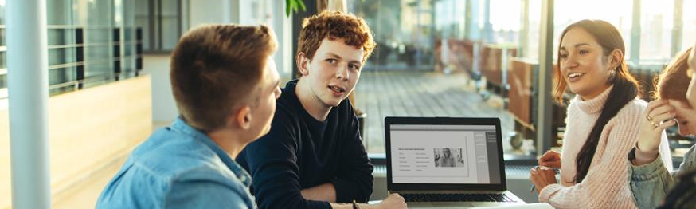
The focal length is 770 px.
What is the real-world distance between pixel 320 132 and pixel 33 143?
226cm

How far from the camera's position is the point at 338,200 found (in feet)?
7.26

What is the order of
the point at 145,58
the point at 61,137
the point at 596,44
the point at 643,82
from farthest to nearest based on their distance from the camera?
the point at 145,58 > the point at 61,137 > the point at 643,82 > the point at 596,44

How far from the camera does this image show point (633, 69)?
4.75 m

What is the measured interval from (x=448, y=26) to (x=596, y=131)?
3.10m

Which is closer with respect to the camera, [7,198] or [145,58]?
[7,198]

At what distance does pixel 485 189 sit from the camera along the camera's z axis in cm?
241

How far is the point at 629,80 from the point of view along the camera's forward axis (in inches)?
85.8

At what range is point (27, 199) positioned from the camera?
390 centimetres

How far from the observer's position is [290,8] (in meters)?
4.40

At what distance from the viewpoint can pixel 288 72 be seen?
316 inches

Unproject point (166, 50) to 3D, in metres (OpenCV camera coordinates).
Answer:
(-2.29, -0.68, 9.67)

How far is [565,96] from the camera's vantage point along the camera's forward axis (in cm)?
487

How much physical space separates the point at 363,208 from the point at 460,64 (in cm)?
336

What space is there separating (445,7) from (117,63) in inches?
145

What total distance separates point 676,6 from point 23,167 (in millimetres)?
3836

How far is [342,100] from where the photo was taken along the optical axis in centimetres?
224

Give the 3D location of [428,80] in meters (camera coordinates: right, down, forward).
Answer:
(0.56, -0.17, 5.31)

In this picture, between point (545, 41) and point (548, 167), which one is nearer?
point (548, 167)

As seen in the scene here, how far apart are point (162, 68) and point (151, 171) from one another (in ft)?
28.3

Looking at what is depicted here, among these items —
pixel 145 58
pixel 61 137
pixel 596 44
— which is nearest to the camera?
pixel 596 44

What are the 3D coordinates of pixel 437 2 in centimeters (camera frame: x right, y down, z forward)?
(60, -68, 513)

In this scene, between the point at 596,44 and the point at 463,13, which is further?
the point at 463,13
